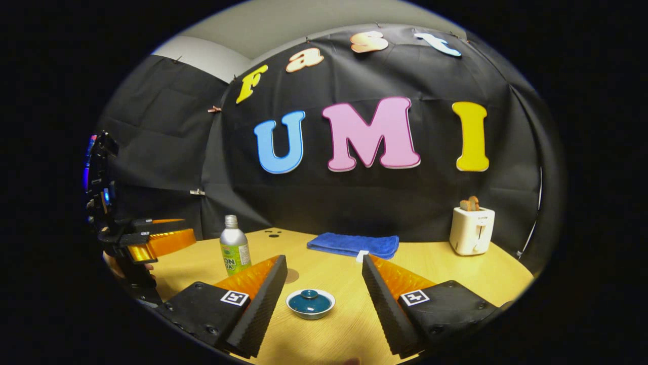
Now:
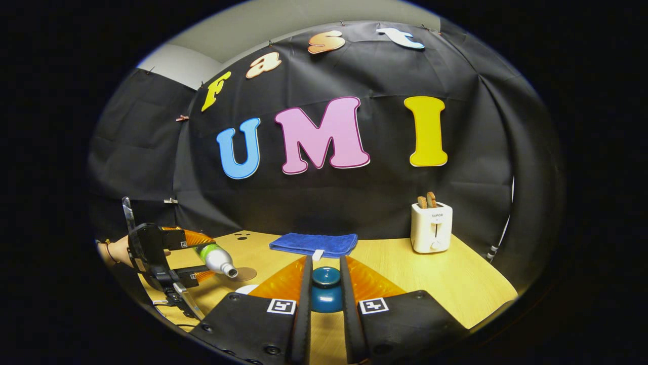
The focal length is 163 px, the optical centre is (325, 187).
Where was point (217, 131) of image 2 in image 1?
[255, 123]
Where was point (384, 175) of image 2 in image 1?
[430, 177]
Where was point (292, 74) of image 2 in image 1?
[338, 71]
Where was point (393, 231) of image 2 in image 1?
[432, 234]
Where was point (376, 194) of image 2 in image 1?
[423, 197]
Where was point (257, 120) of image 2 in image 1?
[302, 114]
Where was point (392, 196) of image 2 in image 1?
[436, 199]
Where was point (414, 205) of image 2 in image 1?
[457, 208]
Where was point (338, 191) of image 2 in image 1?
[386, 191]
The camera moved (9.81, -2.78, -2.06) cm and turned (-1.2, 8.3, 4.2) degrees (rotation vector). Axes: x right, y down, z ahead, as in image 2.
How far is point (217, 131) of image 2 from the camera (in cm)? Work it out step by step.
Match in image 1: (255, 123)
Lens distortion: too large to triangulate
Depth ≈ 84.8 cm
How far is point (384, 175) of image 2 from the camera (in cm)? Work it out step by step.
Match in image 1: (430, 177)
Lens distortion: too large to triangulate
Depth ≈ 59.4 cm
